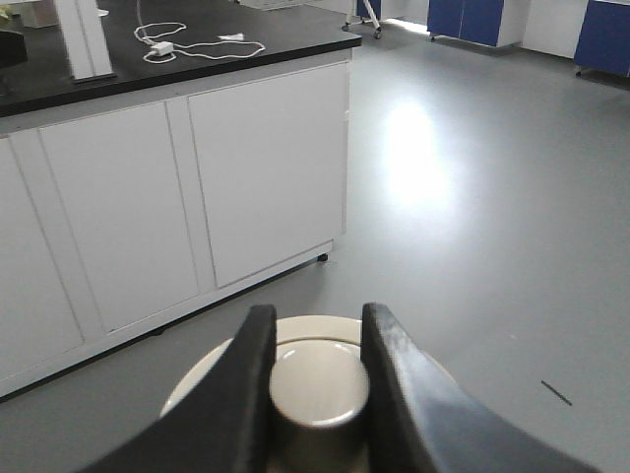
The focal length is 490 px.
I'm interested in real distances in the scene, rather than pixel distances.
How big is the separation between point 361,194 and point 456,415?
2.161 metres

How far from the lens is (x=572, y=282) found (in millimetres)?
1665

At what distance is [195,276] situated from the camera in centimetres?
147.6

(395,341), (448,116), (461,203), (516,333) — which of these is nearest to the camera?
(395,341)

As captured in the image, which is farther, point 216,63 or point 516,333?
point 516,333

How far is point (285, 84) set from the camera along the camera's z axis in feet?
4.454

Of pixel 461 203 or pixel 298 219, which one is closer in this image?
pixel 298 219

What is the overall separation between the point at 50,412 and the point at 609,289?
172.4 centimetres

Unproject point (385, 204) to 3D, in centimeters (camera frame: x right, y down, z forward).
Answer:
(31.3, -6.7, 213.7)

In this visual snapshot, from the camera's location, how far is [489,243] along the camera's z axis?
1867mm

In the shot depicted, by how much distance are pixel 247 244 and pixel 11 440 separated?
785 mm

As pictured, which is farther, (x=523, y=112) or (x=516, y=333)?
(x=523, y=112)

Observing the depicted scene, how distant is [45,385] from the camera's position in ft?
4.426

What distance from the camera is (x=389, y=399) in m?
0.084

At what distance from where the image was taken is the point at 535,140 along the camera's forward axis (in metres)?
2.678

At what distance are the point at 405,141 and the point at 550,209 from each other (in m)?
0.910

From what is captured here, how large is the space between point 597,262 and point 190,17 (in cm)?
169.8

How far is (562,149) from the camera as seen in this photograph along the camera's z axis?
101.14 inches

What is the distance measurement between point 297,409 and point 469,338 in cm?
147.5

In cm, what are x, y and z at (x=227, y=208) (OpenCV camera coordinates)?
(-25.3, -3.4, 143.2)

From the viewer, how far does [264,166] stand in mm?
1440

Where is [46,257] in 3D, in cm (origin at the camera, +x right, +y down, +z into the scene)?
(-64.8, 9.2, 119.2)

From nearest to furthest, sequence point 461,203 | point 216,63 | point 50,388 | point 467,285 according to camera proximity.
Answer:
point 216,63, point 50,388, point 467,285, point 461,203
